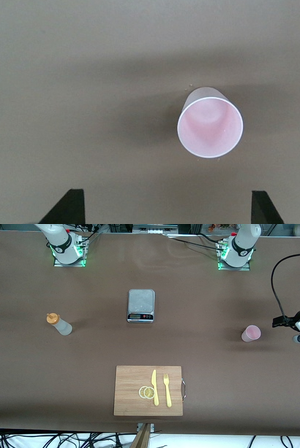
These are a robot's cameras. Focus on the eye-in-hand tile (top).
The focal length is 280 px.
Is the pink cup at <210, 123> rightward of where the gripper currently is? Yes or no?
yes
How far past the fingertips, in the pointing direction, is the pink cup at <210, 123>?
Approx. 9.6 in.
